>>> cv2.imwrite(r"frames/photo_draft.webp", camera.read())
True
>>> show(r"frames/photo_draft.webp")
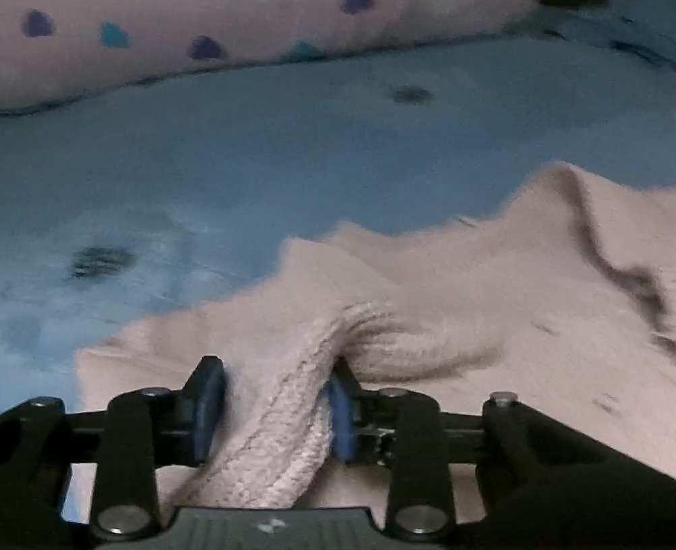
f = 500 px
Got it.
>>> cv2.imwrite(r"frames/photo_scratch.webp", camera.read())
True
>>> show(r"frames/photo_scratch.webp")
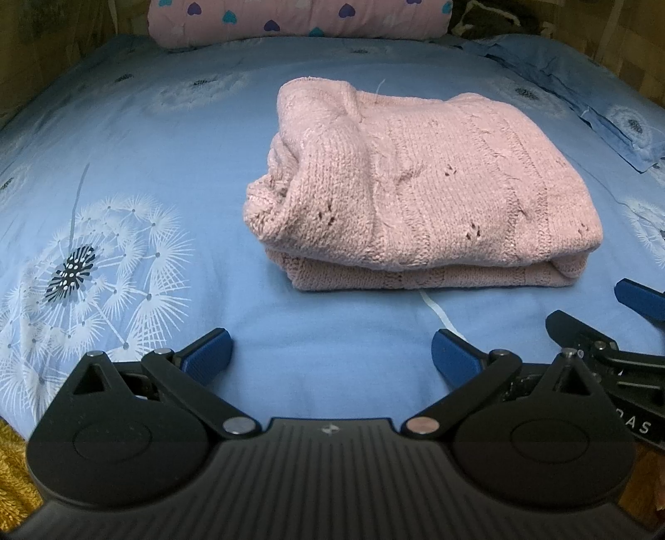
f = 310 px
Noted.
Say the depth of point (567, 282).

6.4 inches.

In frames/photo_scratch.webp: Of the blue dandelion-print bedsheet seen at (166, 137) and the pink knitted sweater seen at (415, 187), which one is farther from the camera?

The blue dandelion-print bedsheet.

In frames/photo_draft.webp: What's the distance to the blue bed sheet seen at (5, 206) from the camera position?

15.0 inches.

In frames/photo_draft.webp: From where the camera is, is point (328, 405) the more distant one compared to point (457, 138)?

No.

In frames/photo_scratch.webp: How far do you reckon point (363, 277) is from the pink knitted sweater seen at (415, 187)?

2.2 inches.

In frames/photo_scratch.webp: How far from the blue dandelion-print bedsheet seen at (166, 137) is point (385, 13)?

26.3 inches.

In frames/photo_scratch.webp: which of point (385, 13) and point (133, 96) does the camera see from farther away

Point (385, 13).

